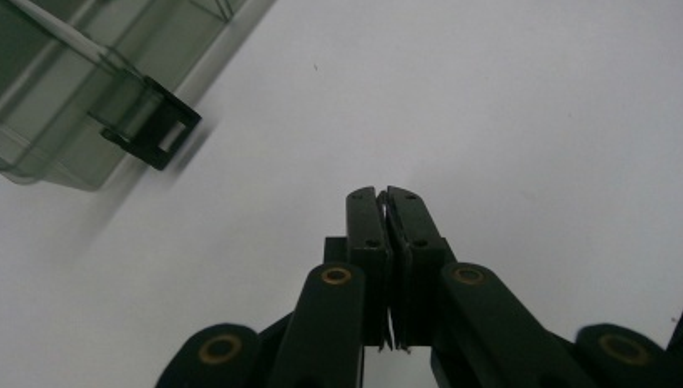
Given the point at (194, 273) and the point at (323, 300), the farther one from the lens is the point at (194, 273).
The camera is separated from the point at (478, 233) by 5.7 inches.
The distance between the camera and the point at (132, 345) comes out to 5.5 inches.
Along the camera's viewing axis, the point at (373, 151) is 6.0 inches out.
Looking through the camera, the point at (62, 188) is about 5.9 inches away.
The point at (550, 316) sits 5.5 inches from the camera.
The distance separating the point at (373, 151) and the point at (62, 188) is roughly 5.2 inches.
